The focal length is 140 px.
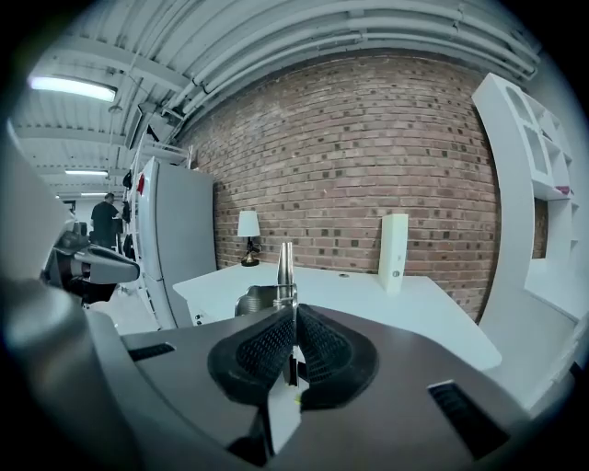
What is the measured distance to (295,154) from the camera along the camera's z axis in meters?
0.86

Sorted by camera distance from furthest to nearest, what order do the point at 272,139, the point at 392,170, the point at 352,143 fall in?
the point at 272,139
the point at 352,143
the point at 392,170

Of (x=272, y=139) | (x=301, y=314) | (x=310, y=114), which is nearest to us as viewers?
(x=301, y=314)

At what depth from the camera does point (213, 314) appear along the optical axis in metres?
0.40

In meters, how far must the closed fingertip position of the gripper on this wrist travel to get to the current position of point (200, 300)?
0.57

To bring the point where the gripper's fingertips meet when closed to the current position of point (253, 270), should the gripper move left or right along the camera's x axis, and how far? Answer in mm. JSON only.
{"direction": "left", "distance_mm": 266}

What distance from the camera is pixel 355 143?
0.71 meters

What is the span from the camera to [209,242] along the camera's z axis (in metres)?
1.11

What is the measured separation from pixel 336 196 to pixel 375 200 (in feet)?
0.74

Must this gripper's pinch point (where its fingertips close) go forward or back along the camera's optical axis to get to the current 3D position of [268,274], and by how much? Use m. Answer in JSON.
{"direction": "forward", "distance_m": 0.677}

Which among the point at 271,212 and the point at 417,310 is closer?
the point at 417,310

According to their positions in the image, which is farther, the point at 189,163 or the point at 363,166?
the point at 189,163

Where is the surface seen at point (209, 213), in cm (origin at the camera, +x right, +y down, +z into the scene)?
(-77.1, -19.5, 110.2)

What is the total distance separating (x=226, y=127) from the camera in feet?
3.64

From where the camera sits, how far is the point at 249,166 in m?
1.02

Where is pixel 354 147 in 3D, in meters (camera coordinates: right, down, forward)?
(0.347, -0.529, 0.714)

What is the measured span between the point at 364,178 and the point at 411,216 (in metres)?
0.34

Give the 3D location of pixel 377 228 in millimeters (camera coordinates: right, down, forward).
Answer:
(453, -41, 711)

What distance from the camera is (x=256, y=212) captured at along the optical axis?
0.96 metres

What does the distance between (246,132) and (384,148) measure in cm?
109.3

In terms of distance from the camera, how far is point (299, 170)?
0.86 m

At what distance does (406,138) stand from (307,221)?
0.80 m

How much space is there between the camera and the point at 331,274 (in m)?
0.76

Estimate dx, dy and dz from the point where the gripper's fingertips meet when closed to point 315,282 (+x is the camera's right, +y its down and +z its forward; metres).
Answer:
(0.099, 0.180, 0.558)

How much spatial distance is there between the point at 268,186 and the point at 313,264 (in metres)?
0.63

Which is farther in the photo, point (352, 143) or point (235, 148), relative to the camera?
point (235, 148)

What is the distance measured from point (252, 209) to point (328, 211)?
0.58m
